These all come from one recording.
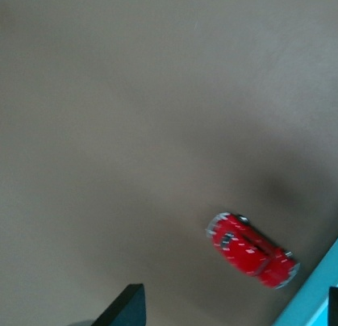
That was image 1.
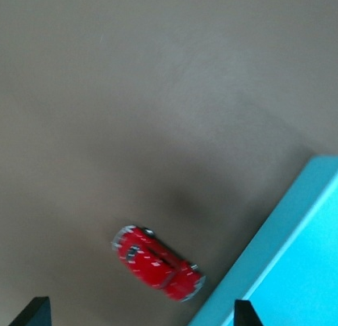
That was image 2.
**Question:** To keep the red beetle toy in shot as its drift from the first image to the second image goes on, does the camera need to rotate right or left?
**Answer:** Left

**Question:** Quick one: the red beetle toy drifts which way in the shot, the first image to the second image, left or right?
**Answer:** Left

